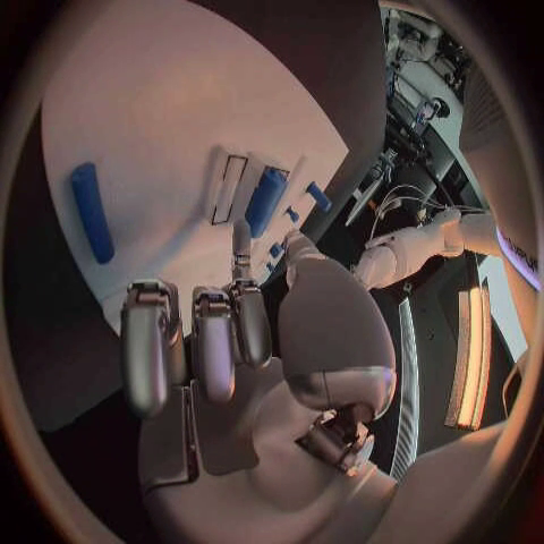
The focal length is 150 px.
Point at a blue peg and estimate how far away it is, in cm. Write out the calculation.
Position in the image: (266, 201)
Edge pixels: (252, 196), (275, 208)
Apparent size = sqrt((275 - 252)^2 + (208 - 196)^2) = 26 px
Physical size ≈ 2.5 cm
Depth = focal length * physical size / apparent size = 150 * 2.5 / 26 = 14.4 cm
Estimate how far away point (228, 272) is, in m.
0.250
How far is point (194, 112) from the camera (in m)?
0.066
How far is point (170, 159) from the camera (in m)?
0.076
